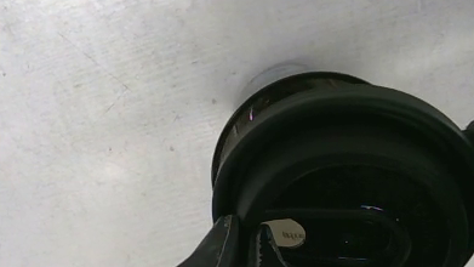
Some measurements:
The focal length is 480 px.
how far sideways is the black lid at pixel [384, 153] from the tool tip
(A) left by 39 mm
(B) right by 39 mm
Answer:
B
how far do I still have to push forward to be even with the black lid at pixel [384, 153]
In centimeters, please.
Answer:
0.6 cm.
